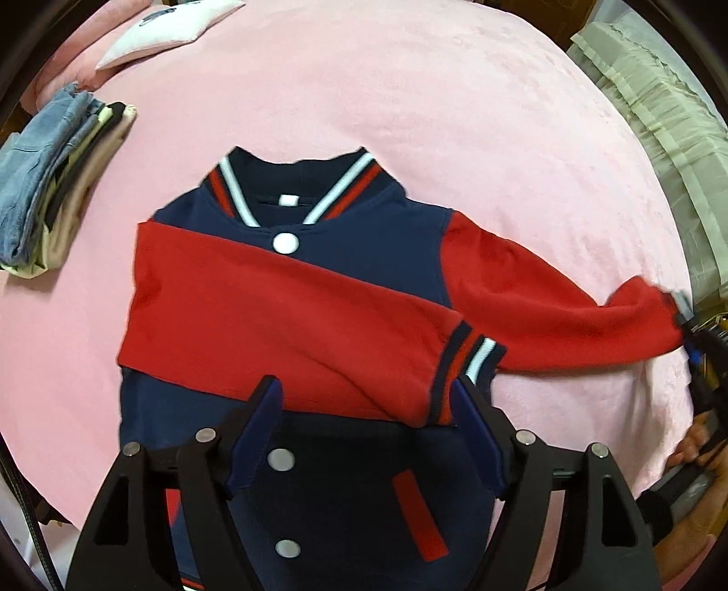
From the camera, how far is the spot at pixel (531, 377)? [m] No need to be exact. That's 0.15 metres.
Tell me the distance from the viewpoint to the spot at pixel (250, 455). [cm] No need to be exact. Its depth is about 8 centimetres.
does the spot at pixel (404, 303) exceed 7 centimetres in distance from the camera yes
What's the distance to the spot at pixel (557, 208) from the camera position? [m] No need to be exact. Roughly 0.19 metres from the viewpoint.
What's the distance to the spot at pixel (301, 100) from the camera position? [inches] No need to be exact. The spot at pixel (301, 100) sits about 8 inches away.
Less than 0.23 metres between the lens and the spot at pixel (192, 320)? yes
